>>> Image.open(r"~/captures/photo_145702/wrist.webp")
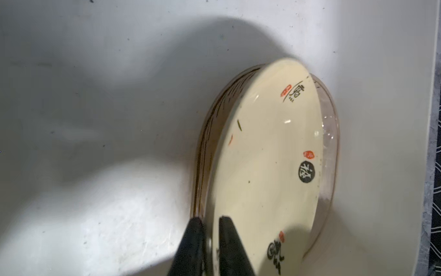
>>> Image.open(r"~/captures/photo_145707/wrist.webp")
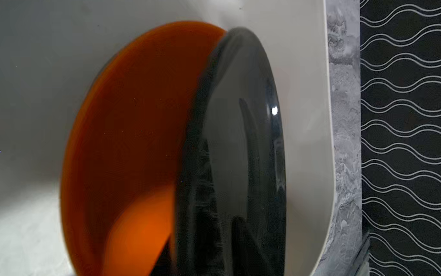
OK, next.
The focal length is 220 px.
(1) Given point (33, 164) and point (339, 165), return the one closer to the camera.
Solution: Point (33, 164).
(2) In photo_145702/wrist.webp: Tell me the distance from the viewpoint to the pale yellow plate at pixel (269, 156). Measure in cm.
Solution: 15.9 centimetres.
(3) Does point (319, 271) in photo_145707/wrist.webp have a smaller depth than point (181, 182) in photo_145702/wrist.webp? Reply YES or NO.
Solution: NO.
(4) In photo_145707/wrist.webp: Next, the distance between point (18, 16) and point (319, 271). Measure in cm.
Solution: 45.0 centimetres.
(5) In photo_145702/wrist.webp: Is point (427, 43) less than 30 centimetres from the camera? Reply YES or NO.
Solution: YES.
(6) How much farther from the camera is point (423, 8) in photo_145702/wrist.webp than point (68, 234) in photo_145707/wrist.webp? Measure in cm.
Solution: 6.1 centimetres.
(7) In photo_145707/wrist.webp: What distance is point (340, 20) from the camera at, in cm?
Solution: 34.0 centimetres.
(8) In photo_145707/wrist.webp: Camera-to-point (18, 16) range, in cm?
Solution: 9.0 centimetres.
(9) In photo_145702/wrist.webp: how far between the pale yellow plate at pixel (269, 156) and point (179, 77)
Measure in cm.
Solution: 8.2 centimetres.
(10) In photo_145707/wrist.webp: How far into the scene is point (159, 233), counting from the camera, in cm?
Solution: 11.5 centimetres.
